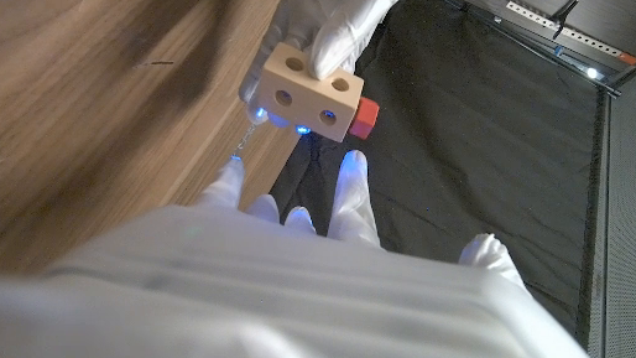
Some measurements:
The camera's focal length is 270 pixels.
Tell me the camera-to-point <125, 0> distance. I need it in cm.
Roughly 17.9 centimetres from the viewpoint.

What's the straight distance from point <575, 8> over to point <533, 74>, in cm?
Just about 134.0 centimetres.

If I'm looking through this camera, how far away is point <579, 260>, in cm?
Roughly 70.0 centimetres.

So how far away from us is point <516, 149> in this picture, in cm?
79.7 centimetres, roughly.

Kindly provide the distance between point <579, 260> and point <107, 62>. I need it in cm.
Roughly 101.3 centimetres in a straight line.

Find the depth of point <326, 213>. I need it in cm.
Its depth is about 66.3 centimetres.

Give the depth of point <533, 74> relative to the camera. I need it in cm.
Looks like 91.2 centimetres.

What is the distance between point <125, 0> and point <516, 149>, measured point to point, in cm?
Roughly 94.3 centimetres.

